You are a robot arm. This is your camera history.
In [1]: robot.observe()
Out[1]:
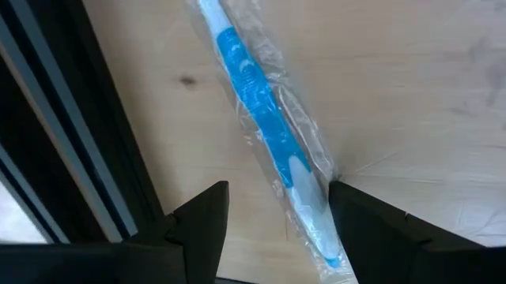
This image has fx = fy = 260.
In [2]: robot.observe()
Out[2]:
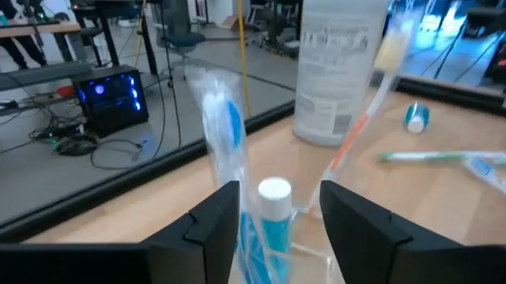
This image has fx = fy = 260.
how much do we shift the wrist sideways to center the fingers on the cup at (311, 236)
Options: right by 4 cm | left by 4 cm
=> right by 4 cm
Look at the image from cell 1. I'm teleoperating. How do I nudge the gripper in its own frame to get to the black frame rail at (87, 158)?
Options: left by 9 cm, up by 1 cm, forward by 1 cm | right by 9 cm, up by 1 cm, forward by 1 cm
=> left by 9 cm, up by 1 cm, forward by 1 cm
